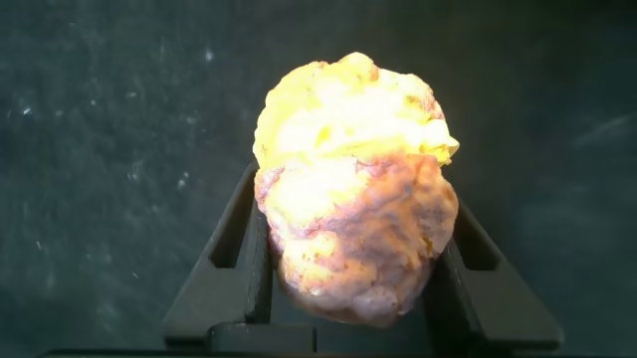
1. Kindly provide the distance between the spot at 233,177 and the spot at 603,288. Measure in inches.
roughly 9 in
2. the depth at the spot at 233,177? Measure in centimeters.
roughly 19 cm
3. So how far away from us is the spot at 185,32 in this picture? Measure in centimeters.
roughly 17 cm
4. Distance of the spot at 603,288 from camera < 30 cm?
yep
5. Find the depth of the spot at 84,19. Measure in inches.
roughly 7 in
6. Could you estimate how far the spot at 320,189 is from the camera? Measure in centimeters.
roughly 8 cm
